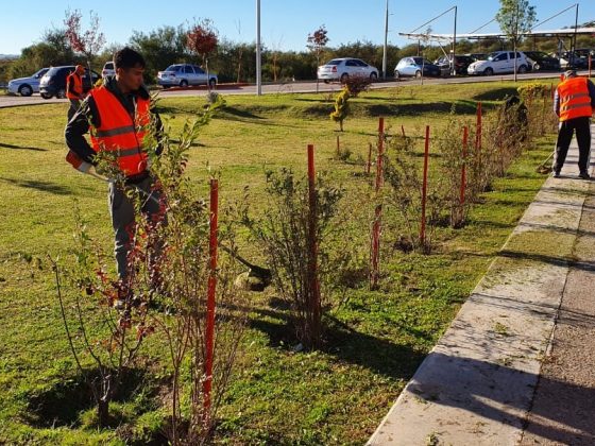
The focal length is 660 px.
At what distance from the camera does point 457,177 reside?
7173 millimetres

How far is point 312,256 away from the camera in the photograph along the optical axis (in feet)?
13.3

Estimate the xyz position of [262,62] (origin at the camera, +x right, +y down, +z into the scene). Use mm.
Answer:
(-2630, -12244, 49816)

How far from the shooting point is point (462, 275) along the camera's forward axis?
18.2 feet

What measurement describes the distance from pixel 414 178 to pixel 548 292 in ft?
6.94

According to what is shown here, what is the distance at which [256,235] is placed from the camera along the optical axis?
4.08 m

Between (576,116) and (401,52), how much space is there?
5286cm

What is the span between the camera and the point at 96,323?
174 inches

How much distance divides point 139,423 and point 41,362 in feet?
3.19

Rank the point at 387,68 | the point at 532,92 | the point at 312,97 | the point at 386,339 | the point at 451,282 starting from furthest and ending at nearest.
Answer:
the point at 387,68, the point at 312,97, the point at 532,92, the point at 451,282, the point at 386,339

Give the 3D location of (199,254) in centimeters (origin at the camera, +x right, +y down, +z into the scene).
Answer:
(-40, 13, 269)

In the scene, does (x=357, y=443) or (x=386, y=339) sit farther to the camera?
(x=386, y=339)

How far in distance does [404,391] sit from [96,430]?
1.59m

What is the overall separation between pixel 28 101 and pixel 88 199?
59.7ft

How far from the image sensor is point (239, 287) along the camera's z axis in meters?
3.93

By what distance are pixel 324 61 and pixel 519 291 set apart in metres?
47.8

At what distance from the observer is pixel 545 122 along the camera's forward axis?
16411mm

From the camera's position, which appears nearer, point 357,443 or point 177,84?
point 357,443

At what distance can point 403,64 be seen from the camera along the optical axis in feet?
133

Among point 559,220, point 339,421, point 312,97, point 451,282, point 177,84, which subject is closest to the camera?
point 339,421

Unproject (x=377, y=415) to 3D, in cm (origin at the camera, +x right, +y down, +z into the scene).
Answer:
(40, 97, 332)

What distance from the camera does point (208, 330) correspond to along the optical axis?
2.82 metres

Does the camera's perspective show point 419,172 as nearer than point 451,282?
No
